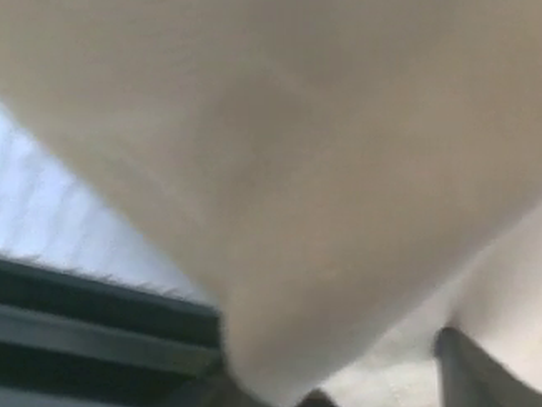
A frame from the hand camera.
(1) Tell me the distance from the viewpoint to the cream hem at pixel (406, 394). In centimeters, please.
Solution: 15.5 cm
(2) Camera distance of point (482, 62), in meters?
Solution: 0.092 m
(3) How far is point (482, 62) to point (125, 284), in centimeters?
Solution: 7.4 cm
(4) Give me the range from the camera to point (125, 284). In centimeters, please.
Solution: 12.3 cm
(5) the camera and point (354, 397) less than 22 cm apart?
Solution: Yes
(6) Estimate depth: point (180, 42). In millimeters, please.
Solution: 87 mm
